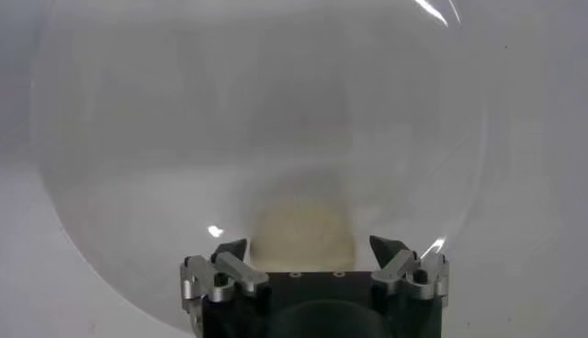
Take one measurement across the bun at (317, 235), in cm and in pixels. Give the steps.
Actual size ≈ 8.1 cm
Edge pixels: (251, 237), (353, 235)
Apparent size = sqrt((353 - 251)^2 + (237 - 235)^2) = 102 px
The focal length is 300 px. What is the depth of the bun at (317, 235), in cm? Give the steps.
Depth = focal length * actual size / apparent size = 300 * 8.1 / 102 = 23.8 cm
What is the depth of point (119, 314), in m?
0.229
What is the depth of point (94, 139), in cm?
20.2
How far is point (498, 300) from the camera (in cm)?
28.1
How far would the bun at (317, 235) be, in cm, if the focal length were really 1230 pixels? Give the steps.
Depth = focal length * actual size / apparent size = 1230 * 8.1 / 102 = 97.7 cm
